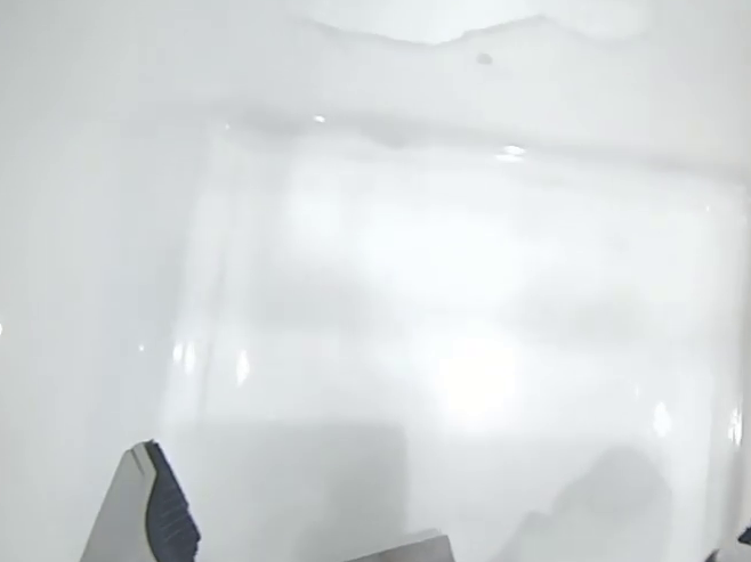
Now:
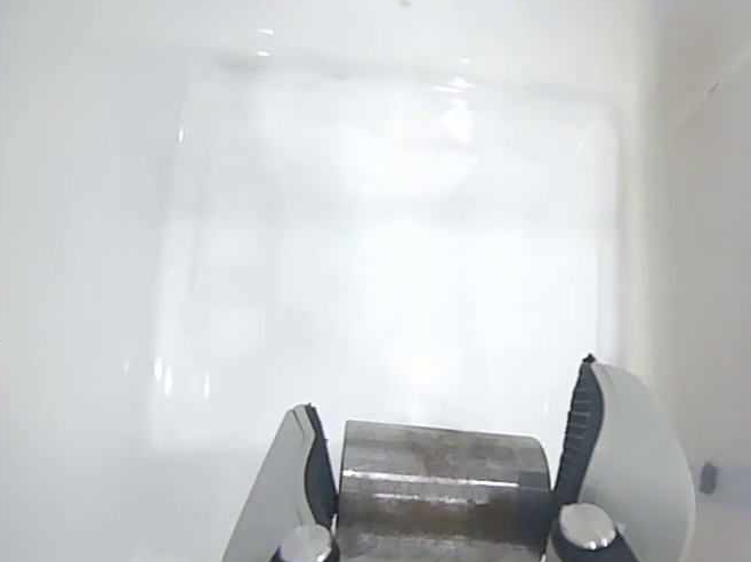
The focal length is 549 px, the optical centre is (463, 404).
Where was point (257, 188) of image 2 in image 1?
[283, 290]
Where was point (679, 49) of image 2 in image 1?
out of view
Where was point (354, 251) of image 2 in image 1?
[400, 374]
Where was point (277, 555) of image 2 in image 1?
on the gripper
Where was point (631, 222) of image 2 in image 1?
out of view
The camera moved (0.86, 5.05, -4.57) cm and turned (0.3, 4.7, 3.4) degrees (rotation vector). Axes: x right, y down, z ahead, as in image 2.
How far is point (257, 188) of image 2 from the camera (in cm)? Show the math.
Same point in image 1: (283, 290)
Lens distortion: small
With the camera's turn undone = (283, 290) rotated by (-0.3, -4.7, -3.4) degrees = (225, 302)
Parallax in y = 302 - 188 = 114 px
Pixels from centre = 302 - 404 = -102 px
Depth = (focal length * move down - pixels from centre * move ahead) / parallax = (549 * 5.05 - (-102) * (-4.57)) / 114 = (2772.45 - 466.14) / 114 = 2306.31 / 114 = 20.2 cm
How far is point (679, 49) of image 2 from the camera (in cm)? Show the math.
Same point in image 1: out of view, so can't triangulate
Depth ≈ 17.0 cm
